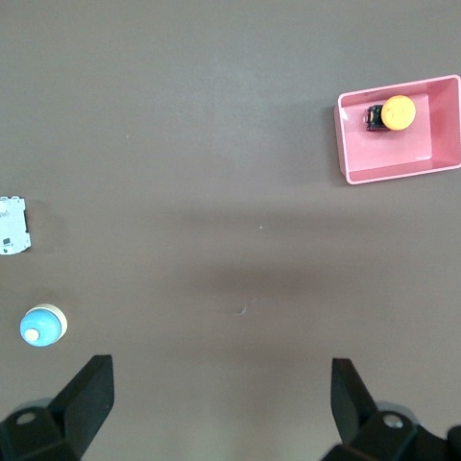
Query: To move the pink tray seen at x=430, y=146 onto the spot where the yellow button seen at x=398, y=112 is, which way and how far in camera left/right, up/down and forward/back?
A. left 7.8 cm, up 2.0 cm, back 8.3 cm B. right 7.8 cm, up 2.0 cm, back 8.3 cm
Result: A.
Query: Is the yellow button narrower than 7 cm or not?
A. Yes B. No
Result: A.
